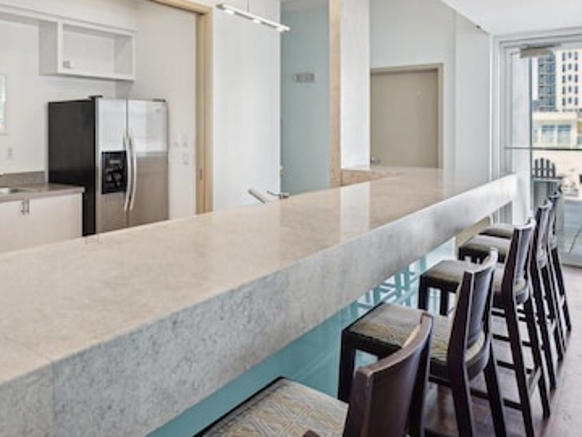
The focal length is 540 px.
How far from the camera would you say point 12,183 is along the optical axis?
195 inches

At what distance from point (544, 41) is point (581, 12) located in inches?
36.5

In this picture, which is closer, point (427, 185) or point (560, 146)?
point (427, 185)

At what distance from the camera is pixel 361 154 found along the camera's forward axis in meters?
5.24

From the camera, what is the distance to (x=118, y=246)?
4.64 feet

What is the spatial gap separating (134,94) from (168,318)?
17.6 ft

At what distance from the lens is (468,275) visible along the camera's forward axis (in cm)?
157

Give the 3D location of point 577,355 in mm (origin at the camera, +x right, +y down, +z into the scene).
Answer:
(1659, 780, 3648)

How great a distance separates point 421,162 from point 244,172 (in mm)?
2181

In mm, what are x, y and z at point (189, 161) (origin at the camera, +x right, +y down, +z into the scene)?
(-1041, -588, 5390)

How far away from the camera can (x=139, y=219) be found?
540 cm

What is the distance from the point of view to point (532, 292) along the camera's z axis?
312cm

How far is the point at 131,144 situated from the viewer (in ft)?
16.7

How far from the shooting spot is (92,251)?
134 cm

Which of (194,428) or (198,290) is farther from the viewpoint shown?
(194,428)

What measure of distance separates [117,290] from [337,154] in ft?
13.0

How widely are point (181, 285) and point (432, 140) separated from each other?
5.80m

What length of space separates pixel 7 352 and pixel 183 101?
488 cm

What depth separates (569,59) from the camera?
579 centimetres

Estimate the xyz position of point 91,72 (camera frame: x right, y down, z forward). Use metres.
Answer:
(-2.08, -1.52, 5.25)

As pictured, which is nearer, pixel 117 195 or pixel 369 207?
pixel 369 207

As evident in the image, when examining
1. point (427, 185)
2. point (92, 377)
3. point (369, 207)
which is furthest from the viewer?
point (427, 185)

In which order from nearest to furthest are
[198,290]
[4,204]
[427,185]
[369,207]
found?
[198,290], [369,207], [427,185], [4,204]
